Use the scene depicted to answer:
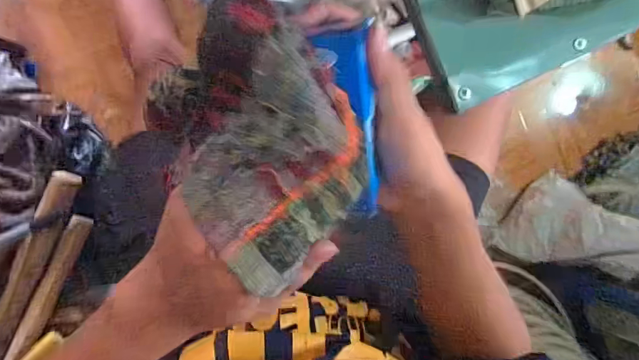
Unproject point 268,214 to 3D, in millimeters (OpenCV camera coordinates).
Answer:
(-26, 17, 206)

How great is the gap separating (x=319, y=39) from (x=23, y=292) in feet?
2.716

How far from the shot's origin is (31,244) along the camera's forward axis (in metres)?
0.743

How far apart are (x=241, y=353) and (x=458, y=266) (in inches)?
8.11

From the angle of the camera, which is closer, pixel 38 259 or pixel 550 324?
pixel 38 259

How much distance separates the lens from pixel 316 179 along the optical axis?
202mm

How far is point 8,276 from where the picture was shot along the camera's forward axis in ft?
2.481

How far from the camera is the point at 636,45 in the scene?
120.6 centimetres

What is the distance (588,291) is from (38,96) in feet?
4.416

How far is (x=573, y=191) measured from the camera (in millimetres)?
1089

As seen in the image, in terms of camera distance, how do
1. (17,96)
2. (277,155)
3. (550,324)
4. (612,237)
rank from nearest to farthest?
1. (277,155)
2. (17,96)
3. (612,237)
4. (550,324)

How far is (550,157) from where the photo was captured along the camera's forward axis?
1.135 metres

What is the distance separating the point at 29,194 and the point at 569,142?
1.305 m

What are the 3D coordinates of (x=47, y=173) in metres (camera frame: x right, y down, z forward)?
(-0.502, -0.013, 0.748)

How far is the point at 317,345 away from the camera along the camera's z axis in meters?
0.365

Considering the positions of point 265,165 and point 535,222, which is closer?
point 265,165

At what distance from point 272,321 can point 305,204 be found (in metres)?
0.219

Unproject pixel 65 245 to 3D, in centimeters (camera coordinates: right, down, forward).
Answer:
(-50.1, 12.8, 81.0)

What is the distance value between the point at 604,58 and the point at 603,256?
25.76 inches

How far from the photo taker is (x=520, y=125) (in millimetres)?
1118

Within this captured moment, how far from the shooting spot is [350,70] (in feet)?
0.645

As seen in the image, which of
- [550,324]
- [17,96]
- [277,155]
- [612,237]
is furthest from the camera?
[550,324]
